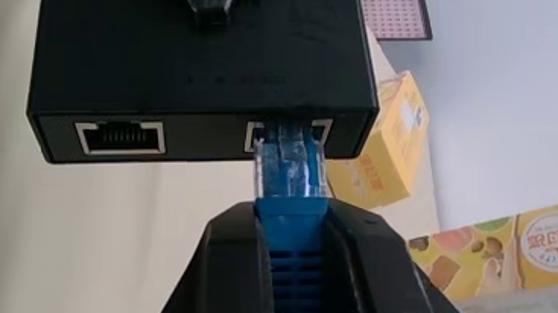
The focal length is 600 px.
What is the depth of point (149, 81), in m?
0.108
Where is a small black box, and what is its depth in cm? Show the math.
Position in the image: (133, 85)
Endpoints: (38, 35), (365, 35)
Size in the image = 365 − 38 = 327 px
Real size ≈ 6.1 cm
Distance from the camera = focal length × real size / size in the image = 600 × 6.1 / 327 = 11.2 cm
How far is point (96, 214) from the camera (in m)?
0.263
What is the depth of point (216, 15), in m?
0.110
